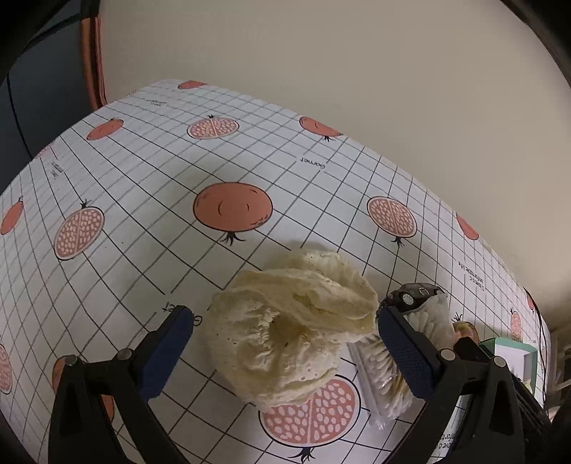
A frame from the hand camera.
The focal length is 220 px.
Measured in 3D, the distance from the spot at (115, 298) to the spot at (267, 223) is 14.5 cm.
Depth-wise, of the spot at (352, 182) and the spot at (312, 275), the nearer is the spot at (312, 275).
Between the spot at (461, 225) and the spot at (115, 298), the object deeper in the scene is the spot at (461, 225).
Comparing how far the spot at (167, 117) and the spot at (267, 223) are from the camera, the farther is the spot at (167, 117).
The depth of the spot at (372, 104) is 27.9 cm.
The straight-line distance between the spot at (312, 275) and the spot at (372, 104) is 31.8 cm.
